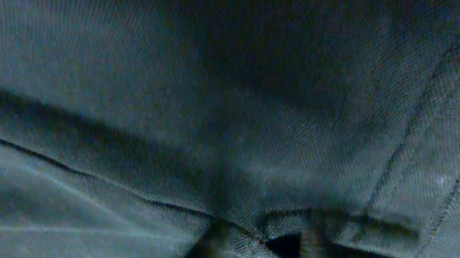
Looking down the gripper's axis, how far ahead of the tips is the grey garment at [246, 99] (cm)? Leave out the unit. 1.0
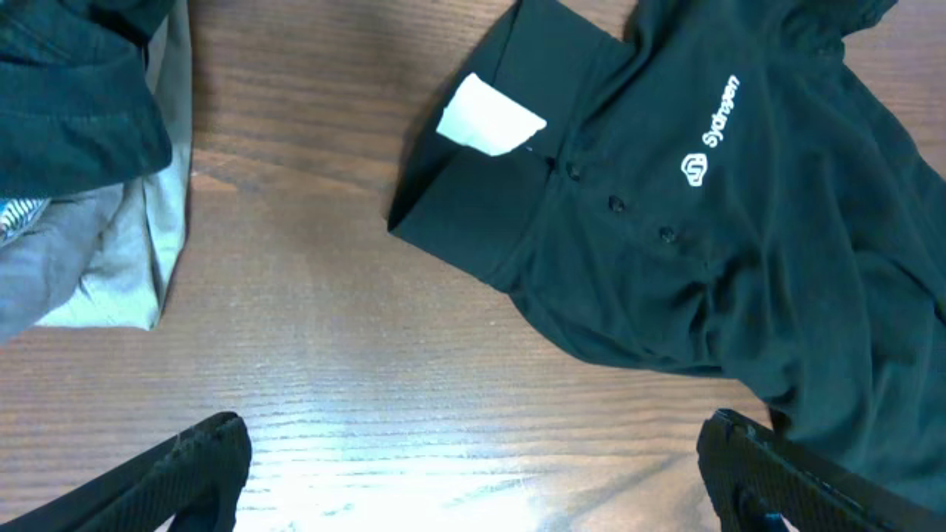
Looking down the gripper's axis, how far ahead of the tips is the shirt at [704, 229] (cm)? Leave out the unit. 25.2
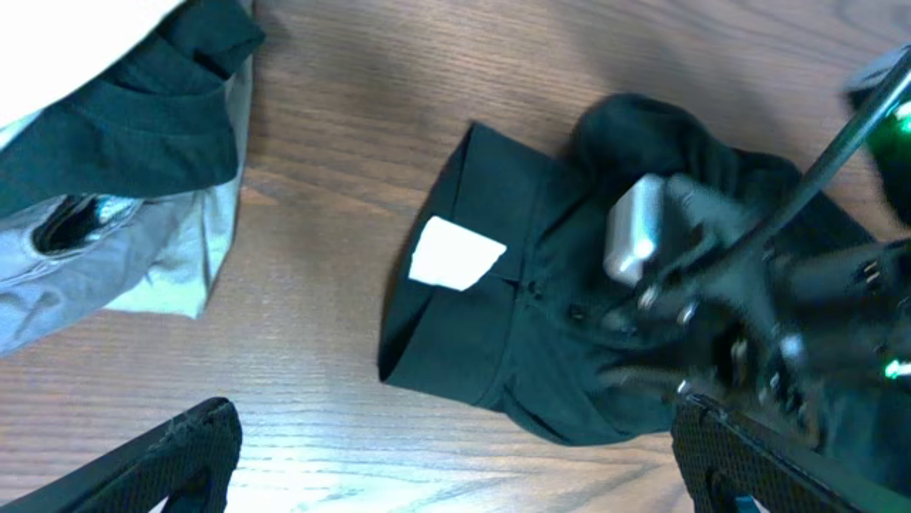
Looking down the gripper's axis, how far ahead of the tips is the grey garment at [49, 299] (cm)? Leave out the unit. 10.8
